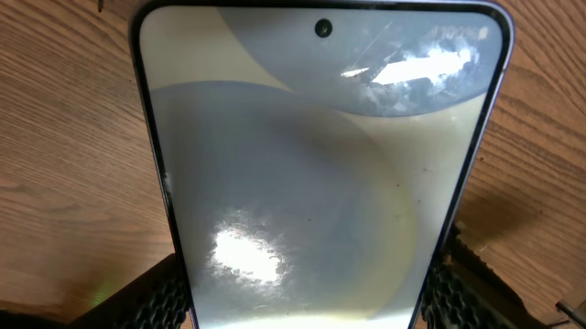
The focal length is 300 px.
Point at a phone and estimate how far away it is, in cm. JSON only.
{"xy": [318, 99], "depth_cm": 6.4}
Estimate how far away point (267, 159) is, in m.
0.072
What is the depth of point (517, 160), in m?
0.246
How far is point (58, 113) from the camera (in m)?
0.201
